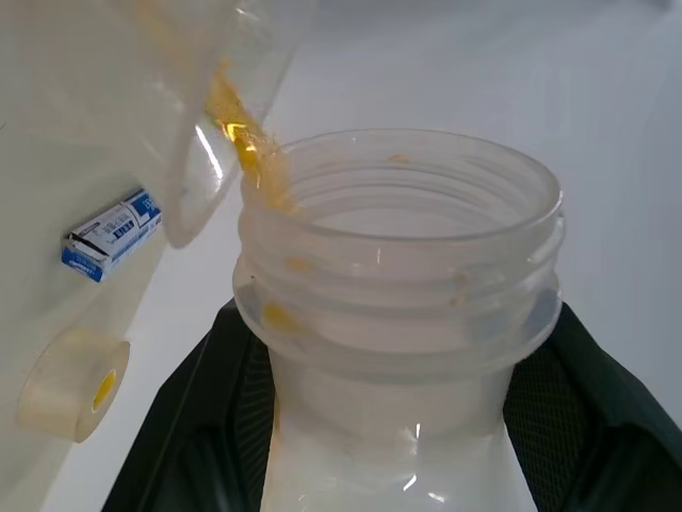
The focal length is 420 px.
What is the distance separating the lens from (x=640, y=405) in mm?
61

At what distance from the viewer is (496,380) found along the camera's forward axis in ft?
0.241

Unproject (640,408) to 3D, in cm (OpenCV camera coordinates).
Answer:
(4.5, 2.2, 6.1)

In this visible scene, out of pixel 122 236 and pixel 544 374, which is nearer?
pixel 544 374

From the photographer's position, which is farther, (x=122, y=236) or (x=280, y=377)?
(x=122, y=236)

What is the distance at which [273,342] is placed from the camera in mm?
69

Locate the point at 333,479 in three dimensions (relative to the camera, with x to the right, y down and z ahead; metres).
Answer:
(0.000, 0.046, 0.085)

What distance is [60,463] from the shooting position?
0.513 metres

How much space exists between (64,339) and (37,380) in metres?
0.040

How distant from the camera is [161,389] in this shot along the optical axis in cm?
6.4

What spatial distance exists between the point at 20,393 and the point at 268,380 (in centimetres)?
40.4

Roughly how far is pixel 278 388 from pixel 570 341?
5.0 centimetres

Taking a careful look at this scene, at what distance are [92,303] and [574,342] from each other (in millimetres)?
470

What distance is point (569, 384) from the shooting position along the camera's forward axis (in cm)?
6.4

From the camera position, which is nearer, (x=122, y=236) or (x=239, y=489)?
(x=239, y=489)

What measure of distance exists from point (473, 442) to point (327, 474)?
0.030 m

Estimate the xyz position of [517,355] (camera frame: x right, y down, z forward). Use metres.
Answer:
(0.030, 0.017, 0.070)

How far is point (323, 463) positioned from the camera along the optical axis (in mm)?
83

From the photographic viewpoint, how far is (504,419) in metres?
0.082

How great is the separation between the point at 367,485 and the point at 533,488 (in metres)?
0.031

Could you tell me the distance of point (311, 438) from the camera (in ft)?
0.262
